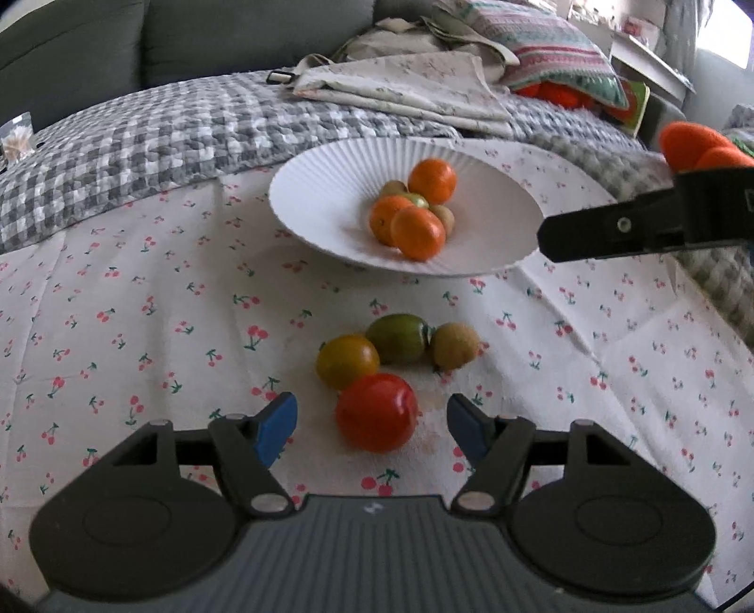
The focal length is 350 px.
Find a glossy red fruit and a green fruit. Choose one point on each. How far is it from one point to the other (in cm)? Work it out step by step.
Glossy red fruit: pixel (378, 409), depth: about 13.1 cm
Green fruit: pixel (399, 337), depth: about 18.3 cm
Difference across the image: about 2.7 cm
Depth difference = 18.3 - 13.1 = 5.2 cm
Total distance = sqrt(difference across the image^2 + depth difference^2) = sqrt(2.7^2 + 5.2^2) = 5.9 cm
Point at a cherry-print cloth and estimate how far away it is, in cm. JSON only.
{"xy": [179, 305], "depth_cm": 20.9}
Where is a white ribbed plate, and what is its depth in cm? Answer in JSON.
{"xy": [323, 194], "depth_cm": 27.2}
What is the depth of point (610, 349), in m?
0.206
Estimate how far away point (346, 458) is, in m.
0.156
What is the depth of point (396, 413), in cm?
13.2
